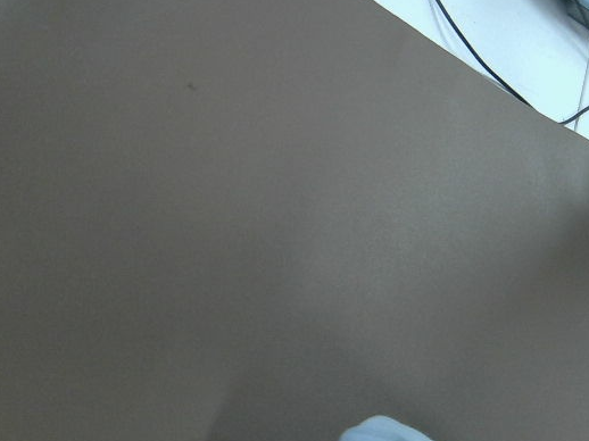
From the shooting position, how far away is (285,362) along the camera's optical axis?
0.694 feet

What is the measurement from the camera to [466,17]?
49.2 centimetres

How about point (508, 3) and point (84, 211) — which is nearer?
point (84, 211)

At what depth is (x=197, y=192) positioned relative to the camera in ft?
0.73

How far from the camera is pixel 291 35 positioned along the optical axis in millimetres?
273

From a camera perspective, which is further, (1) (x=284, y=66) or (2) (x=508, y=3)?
(2) (x=508, y=3)

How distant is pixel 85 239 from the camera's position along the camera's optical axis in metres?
0.20

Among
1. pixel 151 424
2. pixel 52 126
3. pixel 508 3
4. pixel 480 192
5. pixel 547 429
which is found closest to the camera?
pixel 151 424

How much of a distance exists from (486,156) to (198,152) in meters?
0.16

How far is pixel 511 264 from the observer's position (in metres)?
0.27

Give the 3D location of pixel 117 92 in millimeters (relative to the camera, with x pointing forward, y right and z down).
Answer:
(228, -76, -55)

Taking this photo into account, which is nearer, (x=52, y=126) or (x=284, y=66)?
(x=52, y=126)

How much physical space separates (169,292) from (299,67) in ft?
0.43

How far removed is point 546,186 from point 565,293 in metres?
0.06

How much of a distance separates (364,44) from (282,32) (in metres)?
0.05

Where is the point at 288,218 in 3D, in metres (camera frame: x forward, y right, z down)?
(0.234, -0.003, -0.001)

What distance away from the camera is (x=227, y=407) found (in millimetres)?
198

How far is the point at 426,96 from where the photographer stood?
292mm

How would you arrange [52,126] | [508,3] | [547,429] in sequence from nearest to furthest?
[52,126], [547,429], [508,3]

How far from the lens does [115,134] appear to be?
221 mm

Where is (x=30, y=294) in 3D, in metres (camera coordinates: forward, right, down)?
(0.188, -0.093, 0.026)

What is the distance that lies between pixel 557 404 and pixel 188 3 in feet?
0.86
